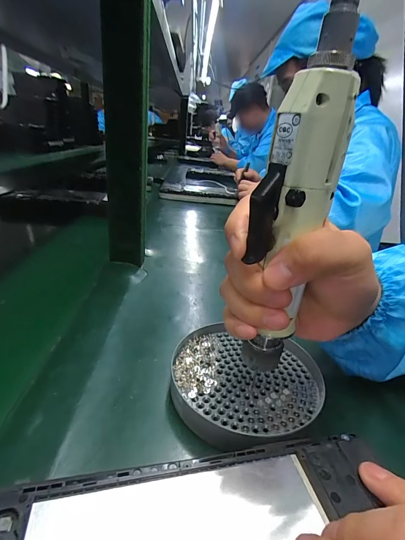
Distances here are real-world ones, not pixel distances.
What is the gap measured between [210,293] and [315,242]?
0.754ft

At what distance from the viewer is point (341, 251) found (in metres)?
0.148

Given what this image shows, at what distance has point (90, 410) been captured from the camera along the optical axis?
202mm

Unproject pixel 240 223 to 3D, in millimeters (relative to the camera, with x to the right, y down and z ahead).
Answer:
(21, -26, 163)

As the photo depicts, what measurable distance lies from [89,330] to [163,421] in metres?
0.118

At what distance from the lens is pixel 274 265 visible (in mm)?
159

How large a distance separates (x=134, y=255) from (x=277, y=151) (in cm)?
28.8

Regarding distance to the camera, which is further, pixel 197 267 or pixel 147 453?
pixel 197 267

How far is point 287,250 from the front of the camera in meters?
0.154

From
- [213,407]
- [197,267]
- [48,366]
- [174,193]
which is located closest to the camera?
[213,407]

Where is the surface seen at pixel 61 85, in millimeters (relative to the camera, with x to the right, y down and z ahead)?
(-860, -1122, 1810)

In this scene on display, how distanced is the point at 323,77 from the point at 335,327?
14.2 centimetres

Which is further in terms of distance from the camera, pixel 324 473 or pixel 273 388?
pixel 273 388

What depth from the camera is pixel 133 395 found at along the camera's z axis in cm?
21.9

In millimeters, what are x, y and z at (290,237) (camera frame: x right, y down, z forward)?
(47, -17, 159)

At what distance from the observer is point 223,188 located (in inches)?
38.11

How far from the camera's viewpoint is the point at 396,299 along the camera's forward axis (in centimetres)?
19.8

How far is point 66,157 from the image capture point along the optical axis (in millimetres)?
1785

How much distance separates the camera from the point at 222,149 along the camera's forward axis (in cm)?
204.7

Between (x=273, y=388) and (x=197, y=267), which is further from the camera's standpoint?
(x=197, y=267)

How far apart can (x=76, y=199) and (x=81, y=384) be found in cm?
52.9

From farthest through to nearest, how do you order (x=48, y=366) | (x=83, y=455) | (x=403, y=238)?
(x=403, y=238)
(x=48, y=366)
(x=83, y=455)

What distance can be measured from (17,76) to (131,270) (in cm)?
189.0
